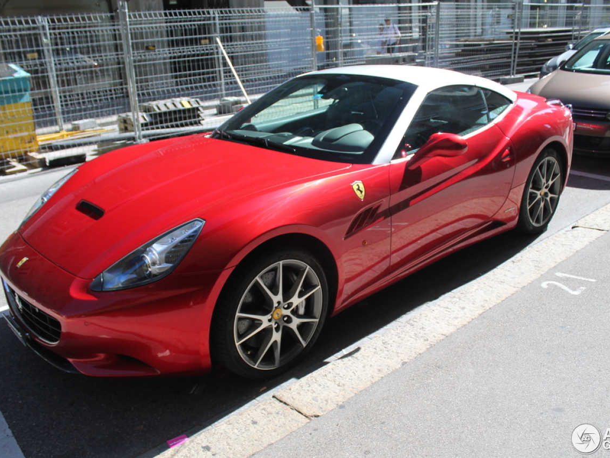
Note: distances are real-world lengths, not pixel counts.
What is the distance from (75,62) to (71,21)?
5.19 meters

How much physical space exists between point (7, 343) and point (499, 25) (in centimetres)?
1352

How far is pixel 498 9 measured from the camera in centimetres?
1365

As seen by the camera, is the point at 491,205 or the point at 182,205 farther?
the point at 491,205

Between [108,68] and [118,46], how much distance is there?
1.29 feet

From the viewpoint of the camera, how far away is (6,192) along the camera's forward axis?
653 centimetres

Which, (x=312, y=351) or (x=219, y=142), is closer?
(x=312, y=351)

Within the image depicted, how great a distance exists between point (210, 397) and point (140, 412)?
0.33m

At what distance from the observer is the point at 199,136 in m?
4.09

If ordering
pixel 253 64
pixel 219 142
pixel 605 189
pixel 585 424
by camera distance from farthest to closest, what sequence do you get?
pixel 253 64
pixel 605 189
pixel 219 142
pixel 585 424

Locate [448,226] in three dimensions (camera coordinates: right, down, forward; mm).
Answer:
(927, -14, 3625)

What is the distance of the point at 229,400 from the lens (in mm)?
2747

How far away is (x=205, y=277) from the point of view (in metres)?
2.45

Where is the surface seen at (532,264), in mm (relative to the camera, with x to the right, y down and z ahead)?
(1677, 265, 4144)

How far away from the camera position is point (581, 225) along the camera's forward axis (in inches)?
191

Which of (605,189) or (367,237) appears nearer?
(367,237)

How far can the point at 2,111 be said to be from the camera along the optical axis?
23.3ft

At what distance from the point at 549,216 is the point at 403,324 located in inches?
80.5

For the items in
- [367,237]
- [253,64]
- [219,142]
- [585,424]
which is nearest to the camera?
[585,424]

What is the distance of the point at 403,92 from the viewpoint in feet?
11.6

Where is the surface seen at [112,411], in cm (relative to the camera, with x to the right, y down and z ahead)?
(-92, 86, 268)

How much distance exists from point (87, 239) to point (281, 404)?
1213mm

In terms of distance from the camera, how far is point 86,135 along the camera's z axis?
26.6 ft
